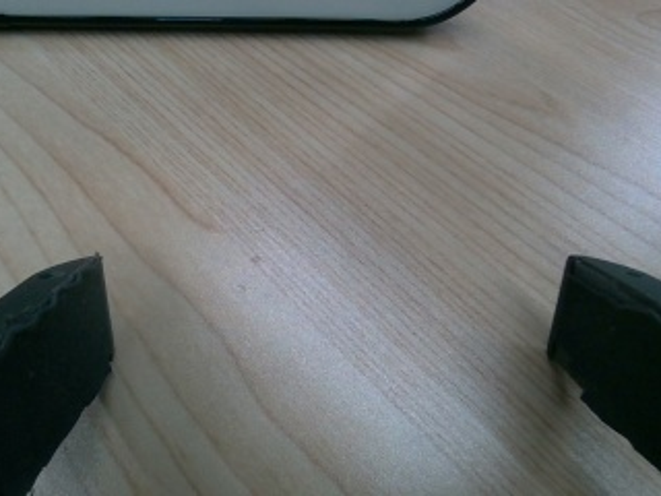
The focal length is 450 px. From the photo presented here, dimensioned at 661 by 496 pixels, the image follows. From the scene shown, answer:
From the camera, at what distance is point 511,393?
94 millimetres

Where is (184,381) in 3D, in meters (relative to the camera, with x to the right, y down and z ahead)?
(-0.030, 0.027, 0.090)

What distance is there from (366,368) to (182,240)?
51 mm

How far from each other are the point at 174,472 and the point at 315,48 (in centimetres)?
11.8

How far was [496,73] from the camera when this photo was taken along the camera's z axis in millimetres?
135

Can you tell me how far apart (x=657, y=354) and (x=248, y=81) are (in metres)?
0.112

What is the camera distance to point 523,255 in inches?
4.29

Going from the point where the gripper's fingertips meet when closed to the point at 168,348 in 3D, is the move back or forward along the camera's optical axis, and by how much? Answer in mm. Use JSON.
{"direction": "back", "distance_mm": 20}

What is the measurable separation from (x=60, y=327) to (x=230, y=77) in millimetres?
88

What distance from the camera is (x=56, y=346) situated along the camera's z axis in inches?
2.57

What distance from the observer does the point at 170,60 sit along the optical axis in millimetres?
130

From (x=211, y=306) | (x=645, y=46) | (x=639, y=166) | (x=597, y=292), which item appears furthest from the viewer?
(x=645, y=46)

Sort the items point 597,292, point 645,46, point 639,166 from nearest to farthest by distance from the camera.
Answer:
point 597,292, point 639,166, point 645,46

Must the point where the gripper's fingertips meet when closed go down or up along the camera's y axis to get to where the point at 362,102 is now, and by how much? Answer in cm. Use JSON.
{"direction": "up", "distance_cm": 4.7}

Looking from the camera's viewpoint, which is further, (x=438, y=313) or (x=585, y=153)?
(x=585, y=153)

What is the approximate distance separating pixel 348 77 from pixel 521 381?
0.091 m

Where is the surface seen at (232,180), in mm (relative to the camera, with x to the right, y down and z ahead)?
(-25, -17, 112)

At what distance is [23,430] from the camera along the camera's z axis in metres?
0.059

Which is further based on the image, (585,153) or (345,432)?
(585,153)

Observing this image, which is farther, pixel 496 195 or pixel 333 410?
pixel 496 195

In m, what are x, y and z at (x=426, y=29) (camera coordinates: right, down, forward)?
(0.030, -0.068, 0.142)

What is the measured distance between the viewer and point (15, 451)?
0.057 metres

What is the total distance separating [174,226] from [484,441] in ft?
0.267

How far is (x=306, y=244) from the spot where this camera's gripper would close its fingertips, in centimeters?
1.1

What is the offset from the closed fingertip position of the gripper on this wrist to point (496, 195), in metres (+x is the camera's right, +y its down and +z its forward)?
(0.042, -0.020, 0.003)

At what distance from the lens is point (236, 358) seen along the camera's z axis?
3.65 inches

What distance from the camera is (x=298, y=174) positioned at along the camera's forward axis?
11.4 cm
